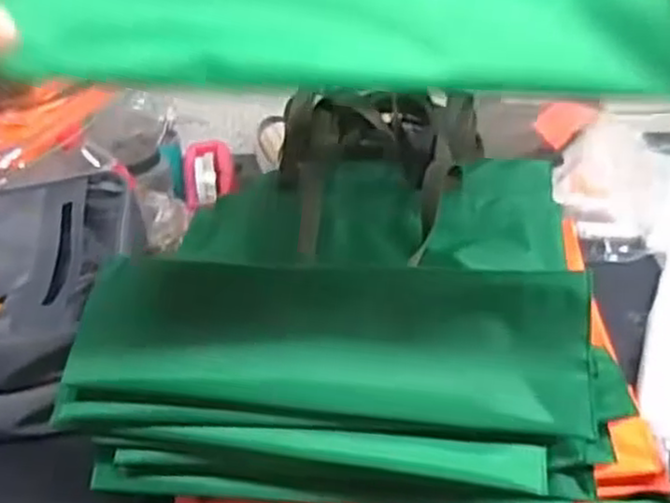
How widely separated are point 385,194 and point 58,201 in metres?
0.37

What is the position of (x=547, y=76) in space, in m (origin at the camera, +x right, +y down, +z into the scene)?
(0.101, -0.084, 0.336)

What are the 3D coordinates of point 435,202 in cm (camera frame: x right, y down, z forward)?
(10.2, -5.2, 71.7)

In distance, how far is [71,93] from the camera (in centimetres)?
93.0

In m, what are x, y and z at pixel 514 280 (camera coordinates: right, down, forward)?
(0.126, 0.018, 0.505)

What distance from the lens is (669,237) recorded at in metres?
0.90

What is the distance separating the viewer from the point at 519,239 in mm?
729

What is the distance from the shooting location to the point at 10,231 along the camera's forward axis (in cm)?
78.2

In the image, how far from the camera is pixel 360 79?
351mm

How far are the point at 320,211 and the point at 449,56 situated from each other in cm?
44.0

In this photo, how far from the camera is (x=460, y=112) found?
2.803ft

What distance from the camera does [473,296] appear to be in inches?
19.96

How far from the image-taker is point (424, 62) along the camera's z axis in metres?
0.34

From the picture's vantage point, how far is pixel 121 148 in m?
0.99
